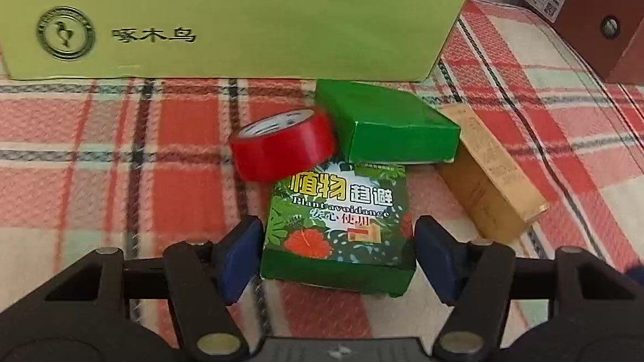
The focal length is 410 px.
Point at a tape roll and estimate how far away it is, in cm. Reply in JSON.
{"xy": [284, 145], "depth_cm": 15.6}
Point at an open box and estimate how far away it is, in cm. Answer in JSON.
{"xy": [235, 10], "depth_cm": 20.1}
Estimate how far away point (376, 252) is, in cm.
14.3
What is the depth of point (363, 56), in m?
0.249
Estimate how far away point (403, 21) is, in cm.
23.4
